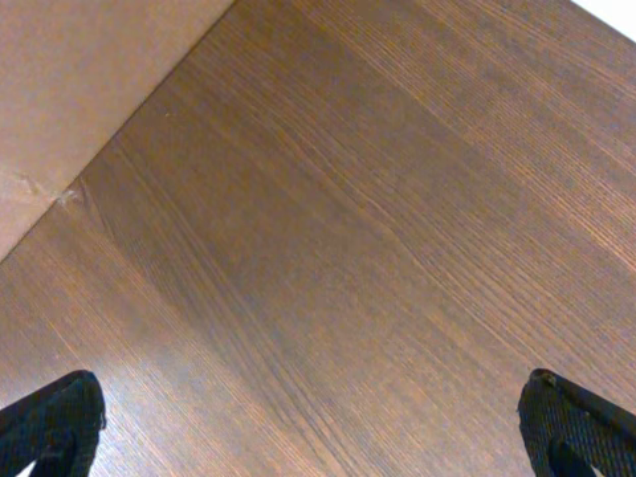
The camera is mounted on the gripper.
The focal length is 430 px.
Q1. 76 cm: is the spot at pixel x=550, y=200 farther than that from the camera? Answer yes or no.
A1. No.

Q2. Distance between the spot at pixel x=547, y=420 and the spot at pixel x=550, y=200 please
[centimeters] Digits only.
A2. 30.0

Q3. depth of the spot at pixel x=387, y=80
[centimeters] Digits only.
A3. 37.8

Q4. What's the distance to the spot at pixel x=437, y=403 from the camera position in centimeters? Digits only.
A4. 33.7

Q5. Who's farther from the camera here, the spot at pixel x=583, y=355 or the spot at pixel x=15, y=318?
A5. spot at pixel x=15, y=318

Q6. Which sits closer to the camera, the spot at pixel x=249, y=155 or the spot at pixel x=547, y=420, in this frame?
A6. spot at pixel x=547, y=420

Q7. So how far is the spot at pixel x=437, y=403 from the spot at pixel x=583, y=355 in centimeters? Digits only.
A7. 11.6

Q8. Straight-line distance, the spot at pixel x=15, y=318 to the spot at pixel x=249, y=155 in centimeters? Digits only.
A8. 27.6

